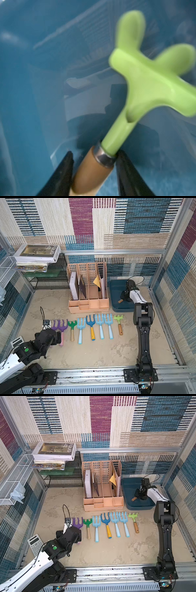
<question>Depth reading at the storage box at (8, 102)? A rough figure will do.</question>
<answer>11 centimeters</answer>
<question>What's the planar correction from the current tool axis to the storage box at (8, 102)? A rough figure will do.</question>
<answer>left: 9 centimeters / up: 3 centimeters</answer>
